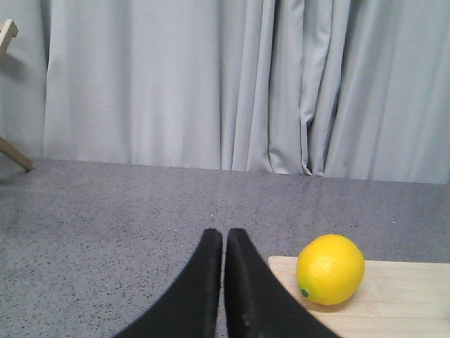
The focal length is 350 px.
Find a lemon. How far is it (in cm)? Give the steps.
Pixel: (332, 263)
Edge pixels: (330, 234), (330, 304)
Apparent span = 304 - 234 = 70 px
True span ~ 7.2 cm
Depth = focal length * true span / apparent span = 350 * 7.2 / 70 = 36.0 cm
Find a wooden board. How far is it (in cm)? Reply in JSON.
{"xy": [401, 301], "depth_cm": 40.2}
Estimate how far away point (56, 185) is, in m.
0.638
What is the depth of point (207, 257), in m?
0.092
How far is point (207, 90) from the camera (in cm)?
71.2
